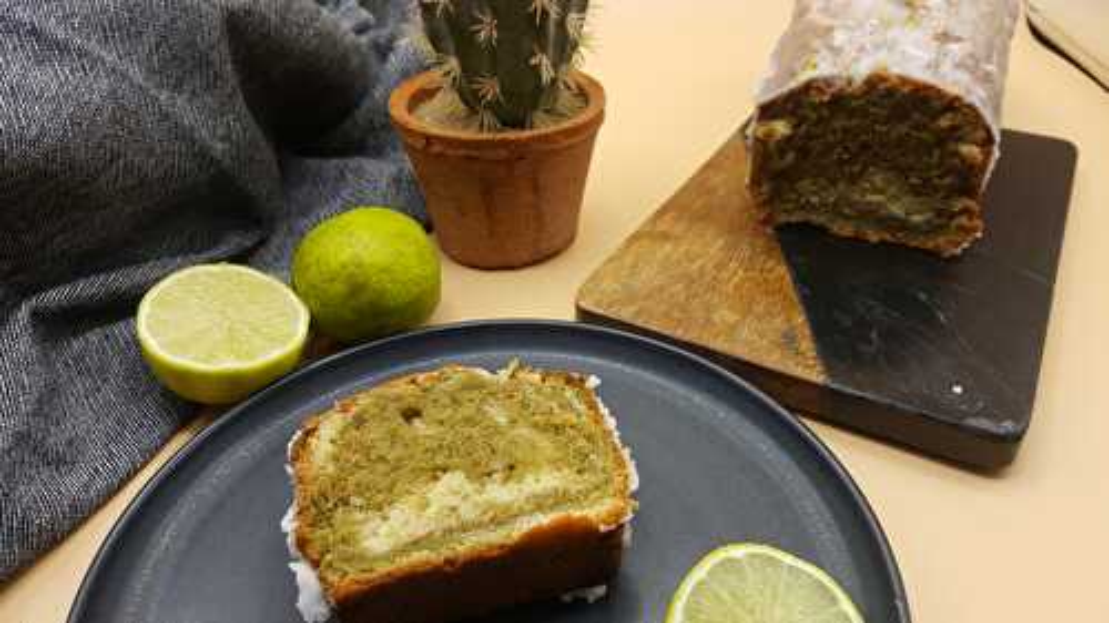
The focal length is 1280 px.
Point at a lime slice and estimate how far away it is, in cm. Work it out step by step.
Location: (759, 590)
Edge pixels: (679, 586), (850, 599)
Apparent size = sqrt((850 - 679)^2 + (599 - 586)^2) = 171 px
Real size ≈ 4.5 cm
Distance from the camera = focal length * real size / apparent size = 1280 * 4.5 / 171 = 33.7 cm
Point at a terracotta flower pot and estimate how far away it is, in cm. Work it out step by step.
Location: (500, 180)
Edge pixels: (404, 147), (580, 202)
Apparent size = sqrt((580 - 404)^2 + (202 - 147)^2) = 184 px
Real size ≈ 6.9 cm
Distance from the camera = focal length * real size / apparent size = 1280 * 6.9 / 184 = 48.0 cm
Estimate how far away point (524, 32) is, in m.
0.442
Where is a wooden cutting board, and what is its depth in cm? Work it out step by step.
Location: (857, 304)
Edge pixels: (586, 282), (1043, 322)
Apparent size = sqrt((1043 - 586)^2 + (322 - 282)^2) = 459 px
Real size ≈ 16.5 cm
Distance from the camera = focal length * real size / apparent size = 1280 * 16.5 / 459 = 46.0 cm
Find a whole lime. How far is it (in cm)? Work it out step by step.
Location: (367, 273)
Edge pixels: (293, 273), (438, 273)
Apparent size = 438 - 293 = 145 px
Real size ≈ 4.9 cm
Distance from the camera = focal length * real size / apparent size = 1280 * 4.9 / 145 = 43.3 cm
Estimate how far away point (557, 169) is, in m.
0.475
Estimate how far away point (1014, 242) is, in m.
0.499
